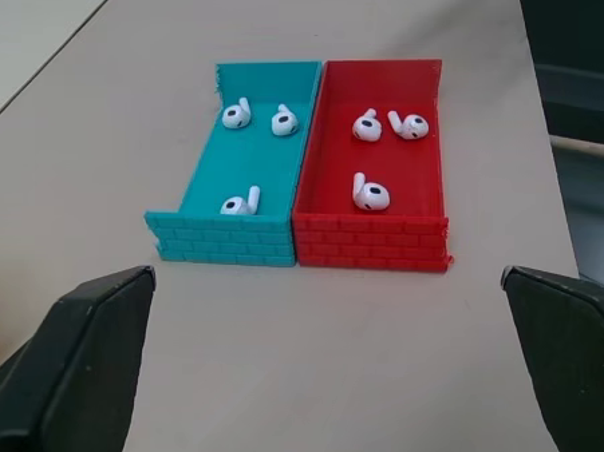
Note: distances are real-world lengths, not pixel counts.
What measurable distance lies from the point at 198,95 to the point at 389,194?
16.1 centimetres

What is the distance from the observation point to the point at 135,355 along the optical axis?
0.091m

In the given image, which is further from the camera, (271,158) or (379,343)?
(271,158)

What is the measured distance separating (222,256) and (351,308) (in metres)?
0.067

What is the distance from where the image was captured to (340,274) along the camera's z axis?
0.806 ft

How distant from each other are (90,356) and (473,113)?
0.997 feet

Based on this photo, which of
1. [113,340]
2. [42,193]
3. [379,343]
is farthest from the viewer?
[42,193]

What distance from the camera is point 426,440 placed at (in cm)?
18.5

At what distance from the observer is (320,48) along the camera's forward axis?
39.8cm

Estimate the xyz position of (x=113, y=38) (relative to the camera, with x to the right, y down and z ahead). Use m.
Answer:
(-0.157, -0.157, 0.443)

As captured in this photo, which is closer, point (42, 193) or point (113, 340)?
point (113, 340)

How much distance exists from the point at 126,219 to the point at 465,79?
23.4 centimetres

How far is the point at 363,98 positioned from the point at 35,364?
0.307 meters

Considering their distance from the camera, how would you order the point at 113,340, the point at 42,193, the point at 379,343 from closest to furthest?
the point at 113,340, the point at 379,343, the point at 42,193

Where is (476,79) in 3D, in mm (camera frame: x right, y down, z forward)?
(113, -95, 356)

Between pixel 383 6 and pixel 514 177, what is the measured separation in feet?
0.745

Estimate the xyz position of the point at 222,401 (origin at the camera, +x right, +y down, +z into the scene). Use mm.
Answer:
(-31, 69, 203)

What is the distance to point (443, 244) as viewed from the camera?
233mm

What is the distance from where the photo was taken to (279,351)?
0.716 feet

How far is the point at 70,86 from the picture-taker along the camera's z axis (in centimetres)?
39.1

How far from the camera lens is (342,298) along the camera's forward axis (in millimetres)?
236

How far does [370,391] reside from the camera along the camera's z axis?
20.2 cm

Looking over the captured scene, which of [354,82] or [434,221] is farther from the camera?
[354,82]
